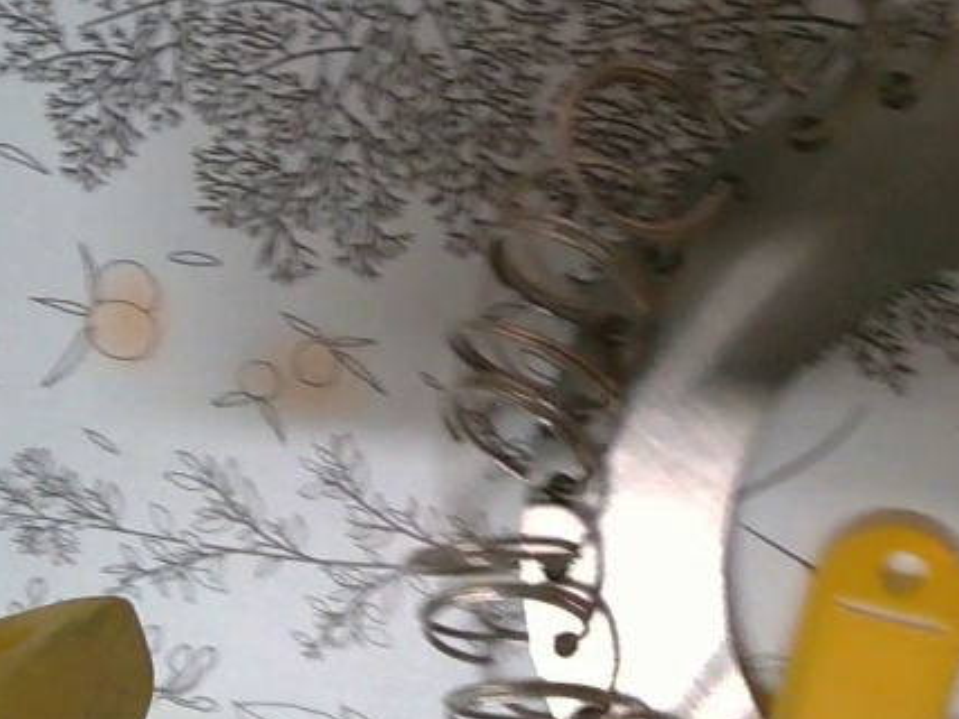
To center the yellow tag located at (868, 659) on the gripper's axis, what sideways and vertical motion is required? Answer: 3.8cm right / 2.0cm down
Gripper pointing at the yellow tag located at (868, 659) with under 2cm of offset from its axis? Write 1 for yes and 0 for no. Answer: 0
